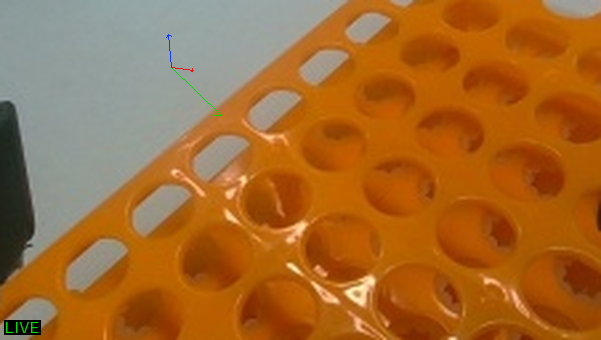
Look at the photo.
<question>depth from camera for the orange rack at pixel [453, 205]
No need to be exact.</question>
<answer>around 0.15 meters</answer>
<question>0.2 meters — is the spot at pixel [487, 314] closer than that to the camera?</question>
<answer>yep</answer>
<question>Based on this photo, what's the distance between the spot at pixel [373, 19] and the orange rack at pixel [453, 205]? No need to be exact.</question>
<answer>around 0.09 meters</answer>
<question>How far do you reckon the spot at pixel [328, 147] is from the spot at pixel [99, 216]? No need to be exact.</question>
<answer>around 0.07 meters</answer>
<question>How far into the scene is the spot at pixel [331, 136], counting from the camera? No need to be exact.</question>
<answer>around 0.17 meters</answer>
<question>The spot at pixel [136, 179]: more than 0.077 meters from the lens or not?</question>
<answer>yep</answer>
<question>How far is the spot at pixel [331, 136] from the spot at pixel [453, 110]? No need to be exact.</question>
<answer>around 0.03 meters</answer>
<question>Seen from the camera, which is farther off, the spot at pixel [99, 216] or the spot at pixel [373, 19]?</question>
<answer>the spot at pixel [373, 19]</answer>
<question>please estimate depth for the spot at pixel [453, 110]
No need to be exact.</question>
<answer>around 0.16 meters</answer>
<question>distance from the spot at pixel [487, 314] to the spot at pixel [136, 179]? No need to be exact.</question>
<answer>around 0.10 meters</answer>
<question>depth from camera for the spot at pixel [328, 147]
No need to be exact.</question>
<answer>around 0.16 meters</answer>
